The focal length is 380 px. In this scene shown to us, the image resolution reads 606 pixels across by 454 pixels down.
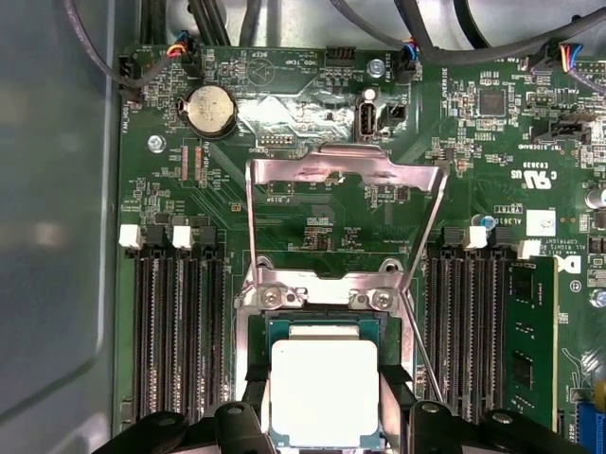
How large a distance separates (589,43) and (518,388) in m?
0.165

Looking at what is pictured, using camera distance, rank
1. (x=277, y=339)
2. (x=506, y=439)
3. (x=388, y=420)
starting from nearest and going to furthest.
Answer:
(x=506, y=439), (x=388, y=420), (x=277, y=339)

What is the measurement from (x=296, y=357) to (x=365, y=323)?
3.3 centimetres

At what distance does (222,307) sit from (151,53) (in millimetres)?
115

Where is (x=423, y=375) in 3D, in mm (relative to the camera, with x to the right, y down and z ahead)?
(52, 62, 160)

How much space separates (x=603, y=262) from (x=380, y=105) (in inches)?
4.75

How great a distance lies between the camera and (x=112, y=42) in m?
0.156

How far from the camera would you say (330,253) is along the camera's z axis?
0.531 feet

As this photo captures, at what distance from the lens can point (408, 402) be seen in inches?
4.34

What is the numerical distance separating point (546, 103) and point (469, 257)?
3.11 inches

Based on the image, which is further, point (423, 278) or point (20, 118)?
point (423, 278)

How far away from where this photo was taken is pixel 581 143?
16.4cm

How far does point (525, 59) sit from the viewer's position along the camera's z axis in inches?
6.49

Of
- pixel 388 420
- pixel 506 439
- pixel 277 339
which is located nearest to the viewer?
pixel 506 439

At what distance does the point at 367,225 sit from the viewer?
0.162 meters

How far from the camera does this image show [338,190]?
16.2 cm

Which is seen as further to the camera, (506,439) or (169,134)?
(169,134)

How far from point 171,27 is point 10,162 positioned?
0.110m

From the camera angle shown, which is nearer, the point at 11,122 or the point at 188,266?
the point at 11,122

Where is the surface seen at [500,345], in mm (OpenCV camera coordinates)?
(84, 48, 157)

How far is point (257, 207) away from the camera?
16.2 cm

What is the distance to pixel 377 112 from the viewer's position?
0.163 metres

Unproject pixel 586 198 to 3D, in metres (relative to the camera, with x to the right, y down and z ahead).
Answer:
(0.125, -0.015, 0.164)
